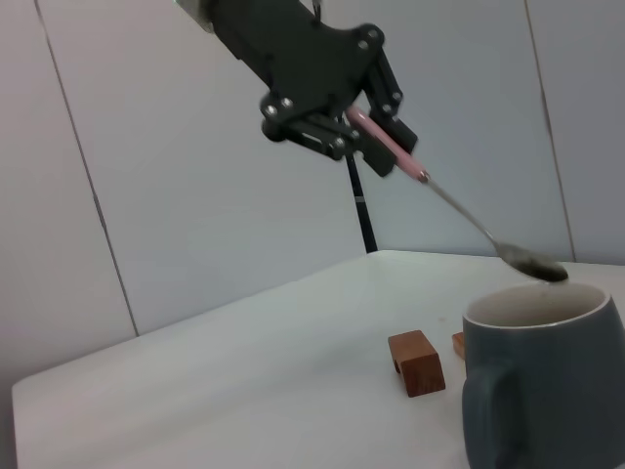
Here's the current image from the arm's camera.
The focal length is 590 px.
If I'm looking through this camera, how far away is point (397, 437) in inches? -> It's roughly 15.7 inches from the lens.
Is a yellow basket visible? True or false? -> false
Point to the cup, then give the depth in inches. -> (542, 382), 11.8 inches
